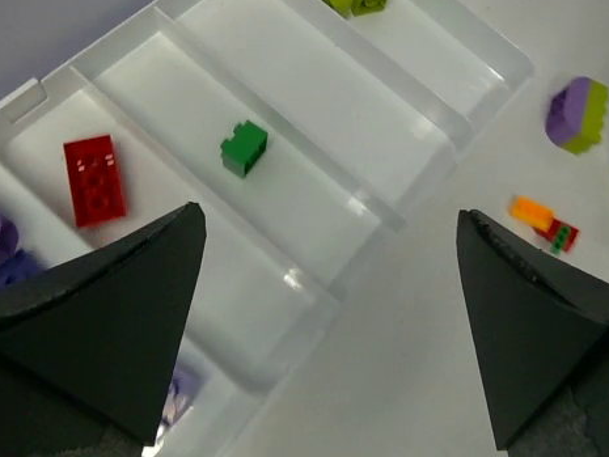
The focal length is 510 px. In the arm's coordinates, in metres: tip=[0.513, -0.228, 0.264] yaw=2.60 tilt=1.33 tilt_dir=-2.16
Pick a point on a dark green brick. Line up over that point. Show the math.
Dark green brick: pixel (244, 148)
Going straight down, the gripper lands at: (278, 323)
Gap right in the image ~ -0.036 m
Gap up in the image ~ 0.117 m
Image right, in the arm's axes = (cos(yaw), sin(yaw)) = (cos(2.60), sin(2.60)) = (-0.857, 0.516)
Image up, in the arm's axes = (-sin(yaw), cos(yaw)) = (-0.516, -0.857)
Move = gap right * image right + gap up * image up = -0.036 * (-0.857, 0.516) + 0.117 * (-0.516, -0.857) = (-0.030, -0.119) m
Goal = tip + move = (0.513, -0.228) + (-0.030, -0.119) = (0.483, -0.347) m
Length of the move = sqrt((-0.030)**2 + (-0.119)**2) = 0.123 m
Lined up to begin with (within 0.02 m)? 0.123 >= 0.02, so no
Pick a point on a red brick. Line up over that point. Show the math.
Red brick: pixel (94, 180)
Going straight down, the gripper lands at: (278, 323)
Gap right in the image ~ -0.136 m
Gap up in the image ~ 0.089 m
Image right, in the arm's axes = (cos(yaw), sin(yaw)) = (cos(2.60), sin(2.60)) = (-0.857, 0.516)
Image up, in the arm's axes = (-sin(yaw), cos(yaw)) = (-0.516, -0.857)
Move = gap right * image right + gap up * image up = -0.136 * (-0.857, 0.516) + 0.089 * (-0.516, -0.857) = (0.071, -0.146) m
Goal = tip + move = (0.513, -0.228) + (0.071, -0.146) = (0.584, -0.374) m
Length of the move = sqrt(0.071**2 + (-0.146)**2) = 0.162 m
Lined up to begin with (within 0.02 m)? 0.162 >= 0.02, so no
